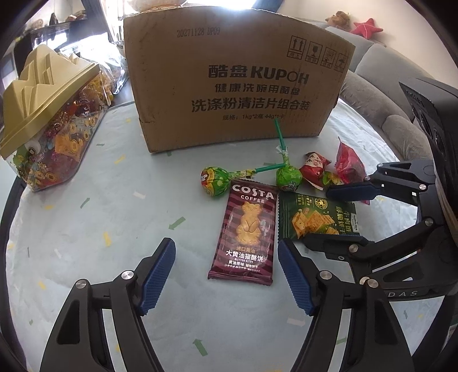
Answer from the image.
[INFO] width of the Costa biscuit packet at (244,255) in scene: 0.042 m
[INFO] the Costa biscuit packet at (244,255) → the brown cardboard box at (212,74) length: 0.146 m
